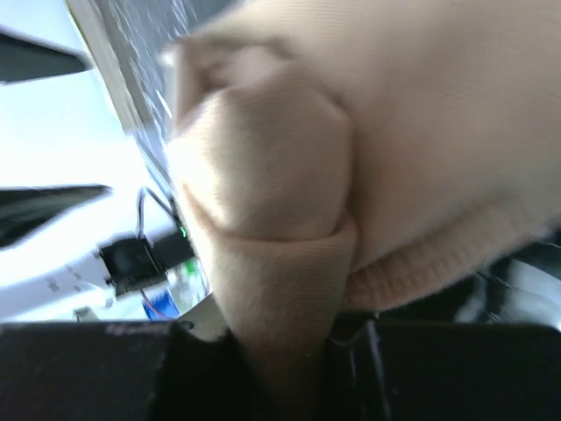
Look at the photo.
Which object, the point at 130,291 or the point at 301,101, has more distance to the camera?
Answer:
point at 130,291
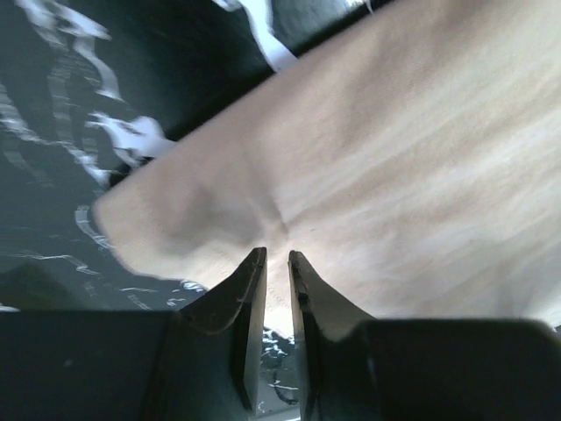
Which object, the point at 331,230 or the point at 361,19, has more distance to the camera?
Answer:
point at 331,230
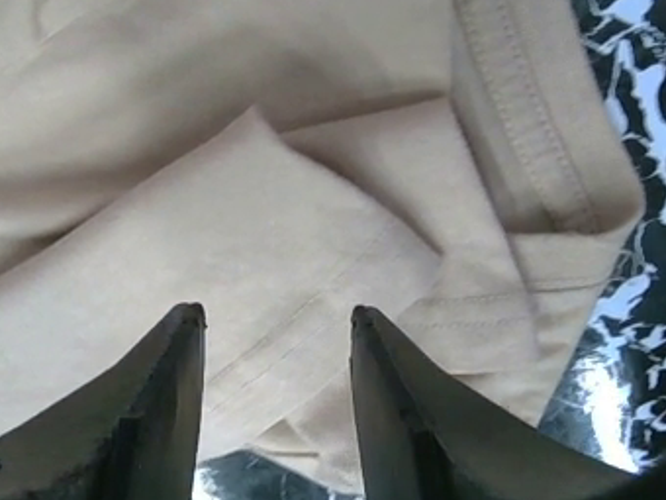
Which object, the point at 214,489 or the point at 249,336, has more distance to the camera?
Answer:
point at 214,489
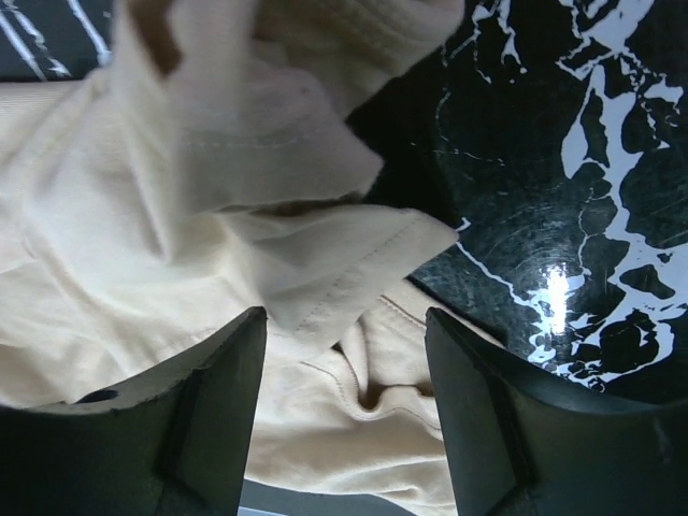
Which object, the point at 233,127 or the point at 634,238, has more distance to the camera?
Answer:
point at 634,238
